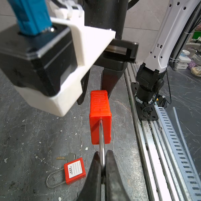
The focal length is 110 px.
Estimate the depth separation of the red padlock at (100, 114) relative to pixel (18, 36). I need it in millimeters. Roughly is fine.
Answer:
52 millimeters
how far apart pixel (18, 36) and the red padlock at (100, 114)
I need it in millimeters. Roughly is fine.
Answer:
75 millimeters
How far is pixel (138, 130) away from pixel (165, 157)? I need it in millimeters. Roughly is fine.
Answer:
100 millimeters
